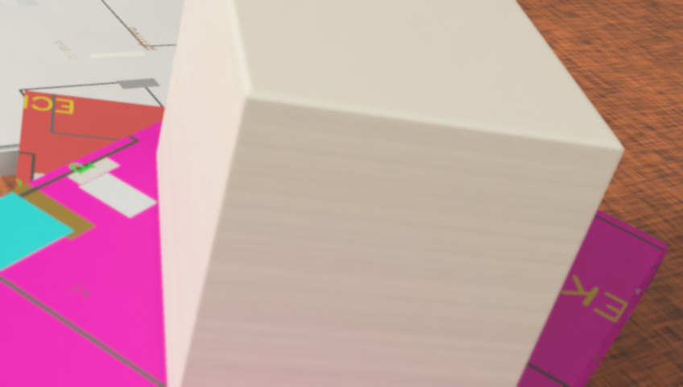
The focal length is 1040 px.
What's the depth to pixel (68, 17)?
about 378 millimeters
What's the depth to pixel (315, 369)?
about 176 millimeters
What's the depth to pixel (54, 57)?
about 351 millimeters
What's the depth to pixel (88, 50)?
about 361 millimeters
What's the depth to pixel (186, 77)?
about 211 millimeters
